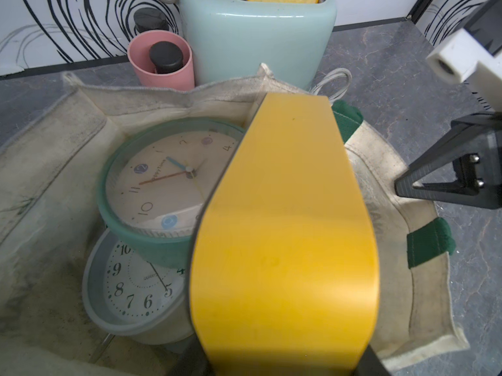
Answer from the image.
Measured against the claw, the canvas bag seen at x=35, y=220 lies left.
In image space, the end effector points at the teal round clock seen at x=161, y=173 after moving up.
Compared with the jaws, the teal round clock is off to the left.
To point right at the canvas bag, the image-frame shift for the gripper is up.
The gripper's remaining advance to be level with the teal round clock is 8.1cm.
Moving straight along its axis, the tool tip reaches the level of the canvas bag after 4.3cm.
